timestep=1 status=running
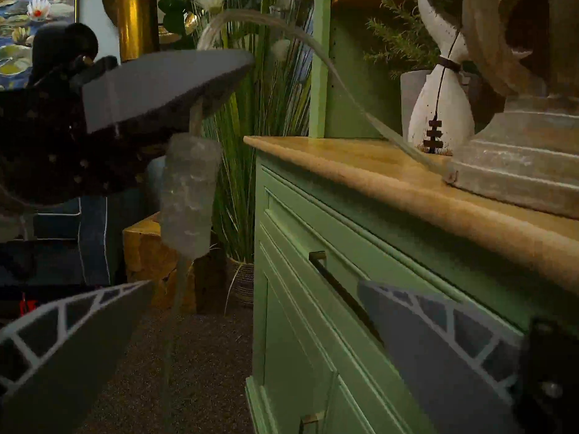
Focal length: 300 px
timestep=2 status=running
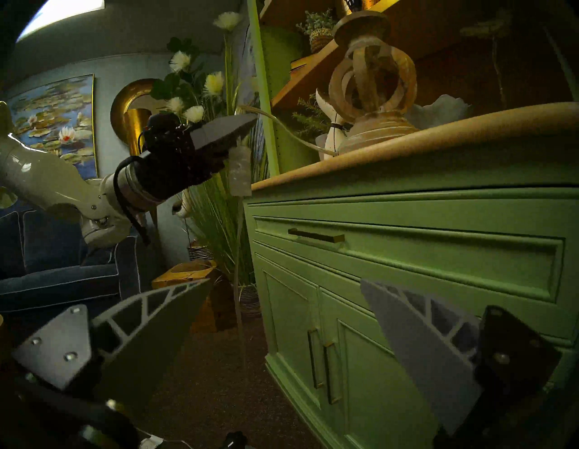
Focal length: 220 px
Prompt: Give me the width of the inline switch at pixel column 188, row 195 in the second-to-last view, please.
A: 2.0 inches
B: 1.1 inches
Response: B

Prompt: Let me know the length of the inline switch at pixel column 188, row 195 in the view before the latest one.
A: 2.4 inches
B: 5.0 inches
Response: A

